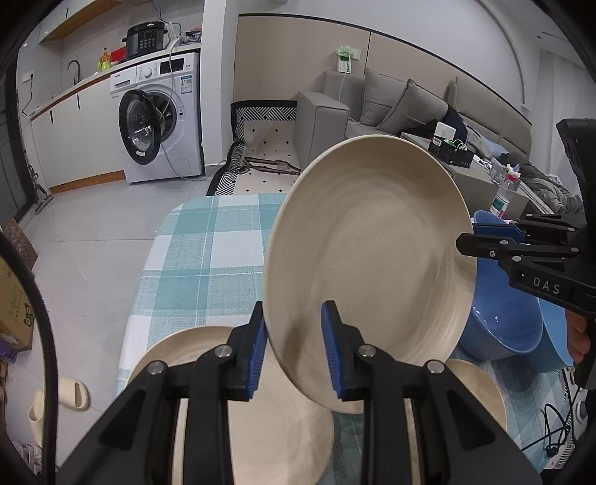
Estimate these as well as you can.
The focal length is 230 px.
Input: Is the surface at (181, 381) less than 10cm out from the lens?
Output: yes
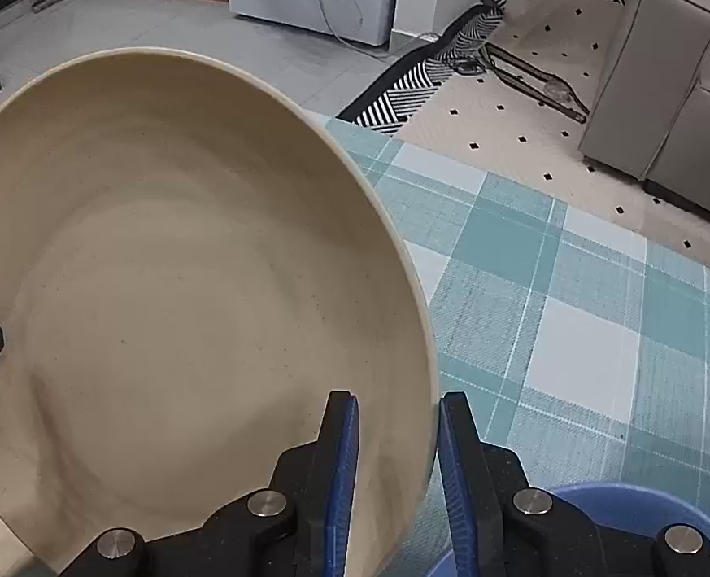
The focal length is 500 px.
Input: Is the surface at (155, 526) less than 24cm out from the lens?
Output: yes
